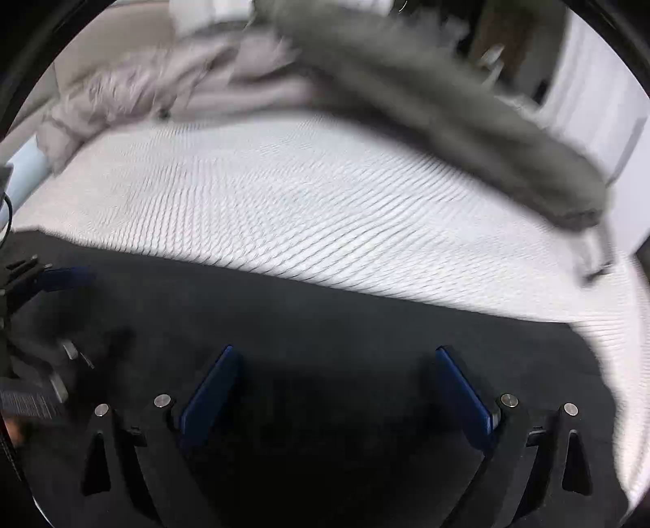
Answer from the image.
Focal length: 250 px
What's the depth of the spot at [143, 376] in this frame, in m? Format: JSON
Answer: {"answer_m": 0.097}
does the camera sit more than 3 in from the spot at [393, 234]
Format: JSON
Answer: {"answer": true}
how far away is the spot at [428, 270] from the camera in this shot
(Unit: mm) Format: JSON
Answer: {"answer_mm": 183}
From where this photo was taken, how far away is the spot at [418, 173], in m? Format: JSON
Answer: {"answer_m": 0.287}
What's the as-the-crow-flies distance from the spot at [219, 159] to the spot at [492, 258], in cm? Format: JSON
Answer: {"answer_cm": 32.6}
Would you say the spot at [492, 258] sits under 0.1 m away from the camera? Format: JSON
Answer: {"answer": false}
